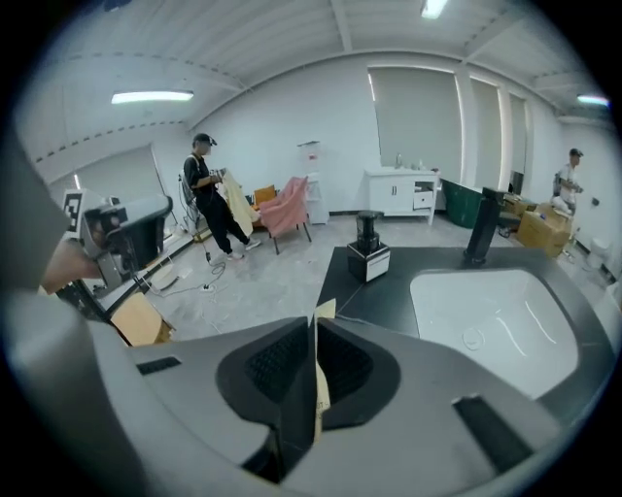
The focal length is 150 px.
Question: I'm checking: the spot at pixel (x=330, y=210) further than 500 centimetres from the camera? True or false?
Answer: False.

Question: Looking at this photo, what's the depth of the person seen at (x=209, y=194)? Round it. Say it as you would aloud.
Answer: One hundred fifty-four centimetres.

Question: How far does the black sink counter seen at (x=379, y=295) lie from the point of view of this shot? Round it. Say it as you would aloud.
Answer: Twenty-seven centimetres.

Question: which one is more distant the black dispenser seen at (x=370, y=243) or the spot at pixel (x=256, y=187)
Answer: The spot at pixel (x=256, y=187).

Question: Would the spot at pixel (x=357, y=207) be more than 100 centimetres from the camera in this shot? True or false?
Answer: True.

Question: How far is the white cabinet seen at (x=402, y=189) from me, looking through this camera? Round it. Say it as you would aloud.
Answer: One hundred eighty-three centimetres.

